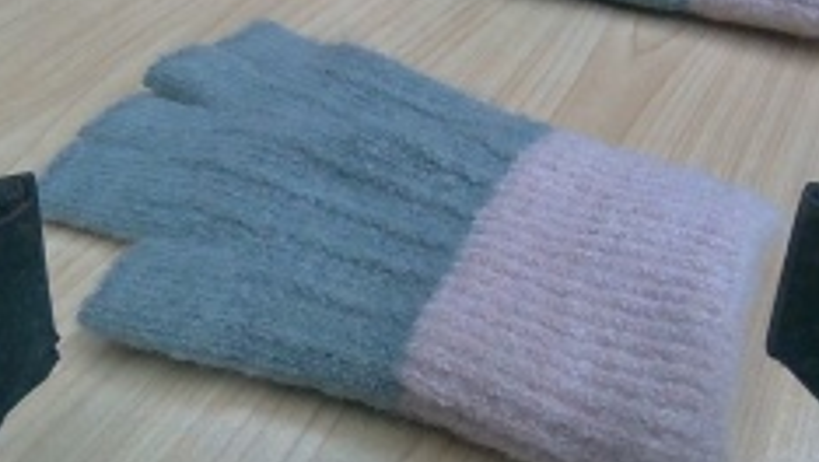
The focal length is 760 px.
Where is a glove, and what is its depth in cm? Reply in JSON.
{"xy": [404, 253], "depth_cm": 15.5}
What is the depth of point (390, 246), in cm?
15.8
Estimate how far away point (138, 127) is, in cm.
19.7
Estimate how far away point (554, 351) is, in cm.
13.2
